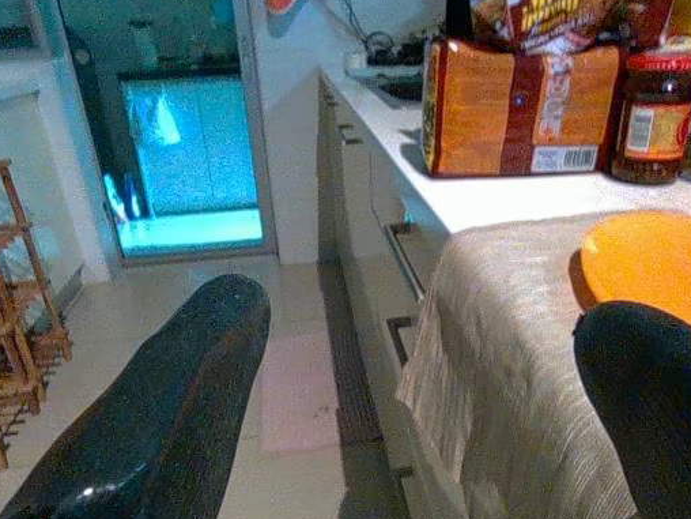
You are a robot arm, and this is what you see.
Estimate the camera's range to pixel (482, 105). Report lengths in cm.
Around 50.8 centimeters

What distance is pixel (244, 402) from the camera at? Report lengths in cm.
Around 9.3 centimeters

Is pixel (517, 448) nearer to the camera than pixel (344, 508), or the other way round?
Pixel (517, 448)

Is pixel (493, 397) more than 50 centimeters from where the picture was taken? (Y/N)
N

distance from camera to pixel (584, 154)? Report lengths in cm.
Around 53.2 centimeters

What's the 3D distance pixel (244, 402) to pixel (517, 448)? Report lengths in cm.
Around 21.4 centimeters

